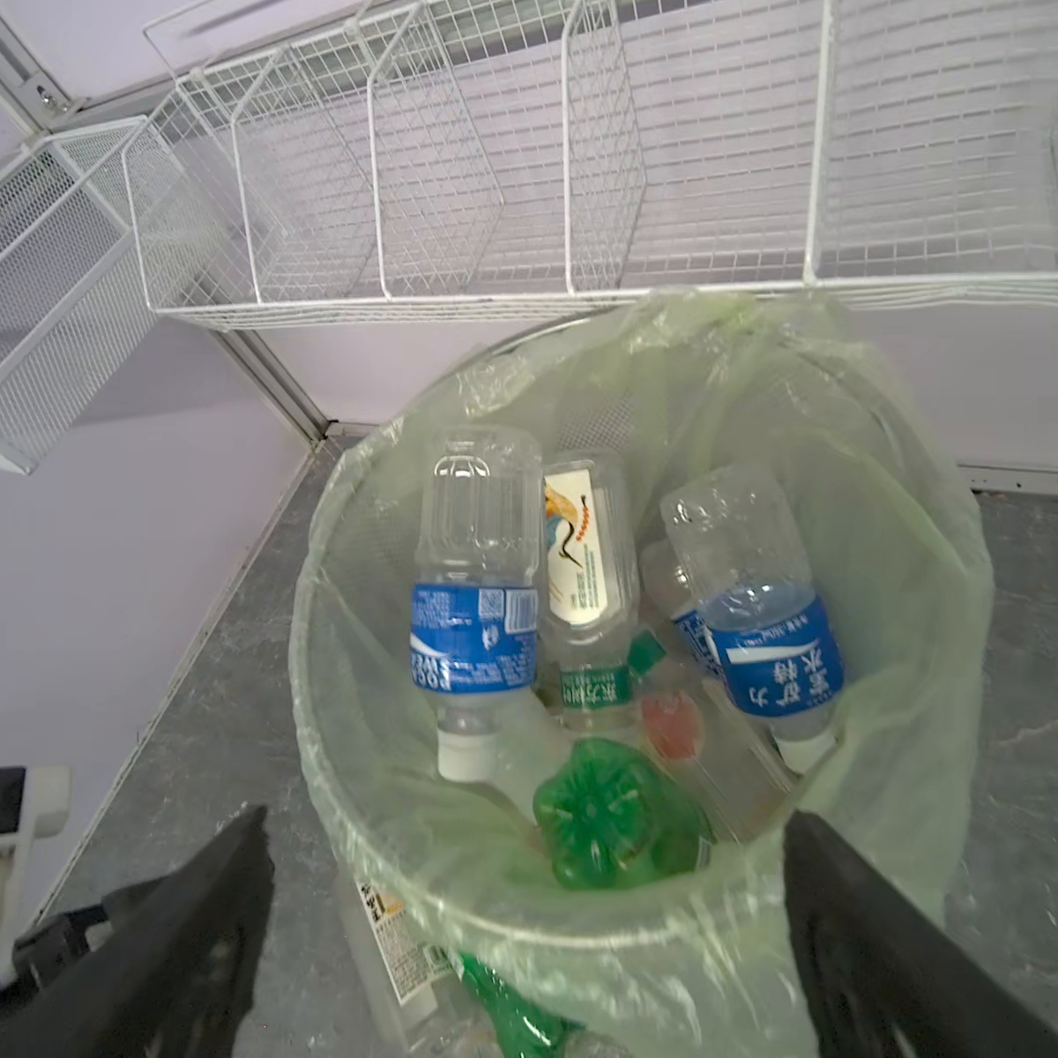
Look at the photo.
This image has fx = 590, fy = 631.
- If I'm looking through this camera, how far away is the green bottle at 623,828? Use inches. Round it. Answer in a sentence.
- Measured from the camera, the green bottle at 623,828 is 10 in away.
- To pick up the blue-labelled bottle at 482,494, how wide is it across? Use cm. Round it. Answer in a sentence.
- Side to side, the width of the blue-labelled bottle at 482,494 is about 6 cm.
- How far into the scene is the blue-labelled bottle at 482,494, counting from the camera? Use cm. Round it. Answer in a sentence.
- The z-distance from the camera to the blue-labelled bottle at 482,494 is 32 cm.
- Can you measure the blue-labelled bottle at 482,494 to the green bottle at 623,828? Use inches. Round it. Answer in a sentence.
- The Euclidean distance from the blue-labelled bottle at 482,494 to the green bottle at 623,828 measures 6 in.
